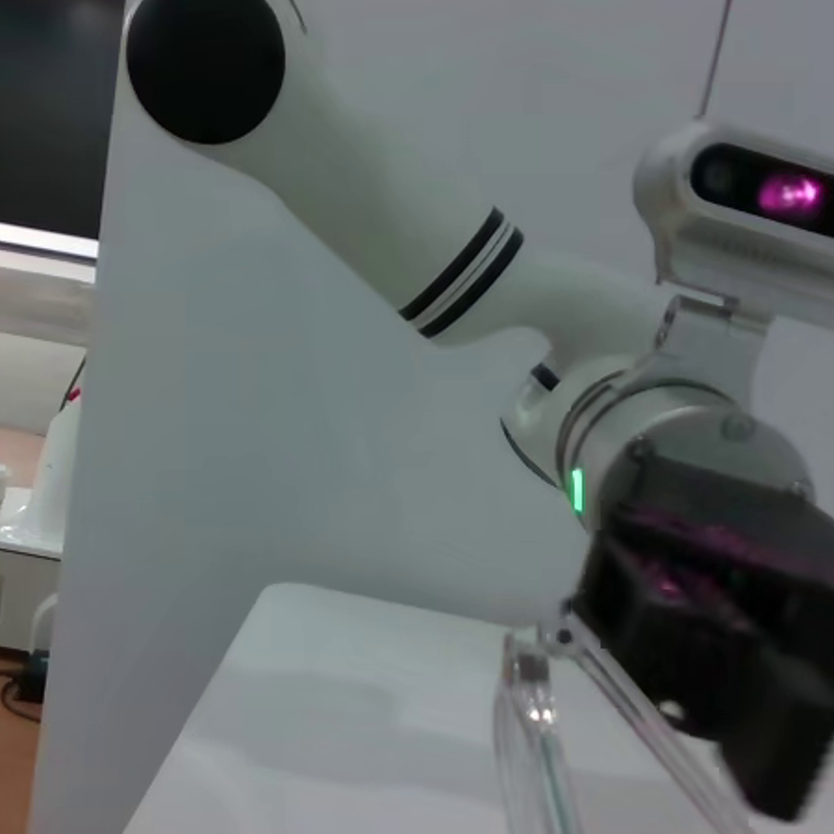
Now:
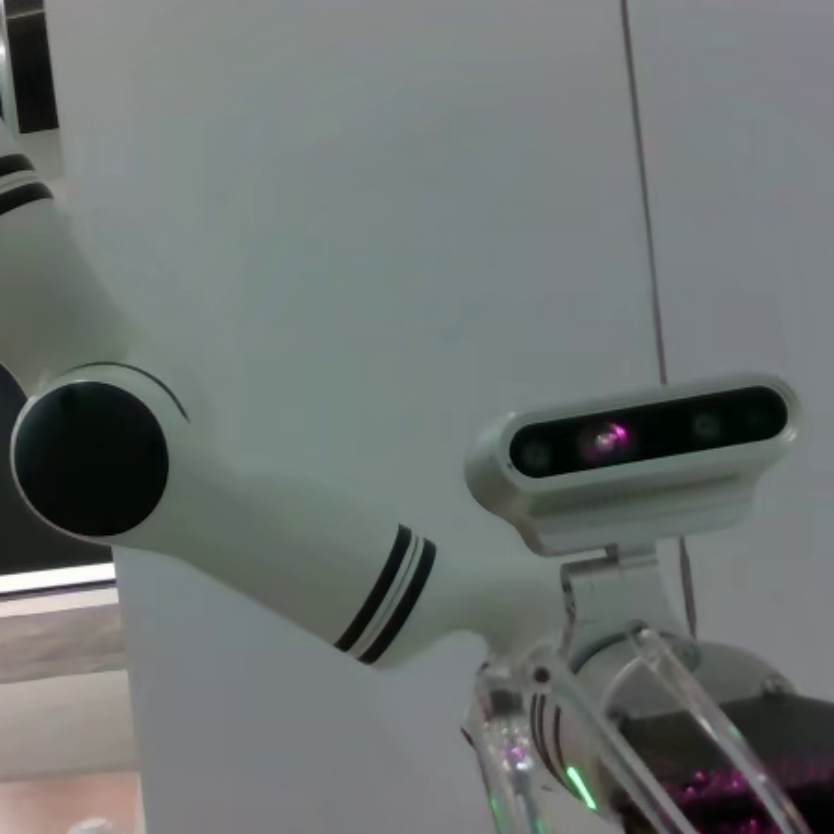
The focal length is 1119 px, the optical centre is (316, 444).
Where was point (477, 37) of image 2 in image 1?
out of view
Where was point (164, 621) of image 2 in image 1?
[137, 288]
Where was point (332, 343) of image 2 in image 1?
[380, 59]
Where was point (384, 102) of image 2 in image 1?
out of view
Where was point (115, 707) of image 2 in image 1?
[30, 371]
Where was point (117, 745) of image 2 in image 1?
[23, 408]
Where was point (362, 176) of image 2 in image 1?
out of view
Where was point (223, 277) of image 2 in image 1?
out of view
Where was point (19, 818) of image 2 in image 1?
out of view
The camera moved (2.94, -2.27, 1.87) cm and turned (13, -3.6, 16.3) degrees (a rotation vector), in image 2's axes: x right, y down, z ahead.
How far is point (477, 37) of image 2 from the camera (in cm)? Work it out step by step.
Match in image 1: out of view, so can't triangulate
Estimated depth ≈ 72.9 cm
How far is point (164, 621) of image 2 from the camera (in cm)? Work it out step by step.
Match in image 1: (137, 288)
Lens distortion: small
Without the rotation = (137, 288) rotated by (-13, 3.6, -16.3) degrees = (208, 586)
Shift in x = 208 − 164 = 44 px
Pixels from centre = 208 − 316 = -108 px
Depth = (focal length × move right − pixels from centre × move ahead) ÷ shift = (1119 × 2.94 − (-108) × 1.87) ÷ 44 = (3289.86 − (-201.96)) ÷ 44 = 3491.82 ÷ 44 = 79.4 cm
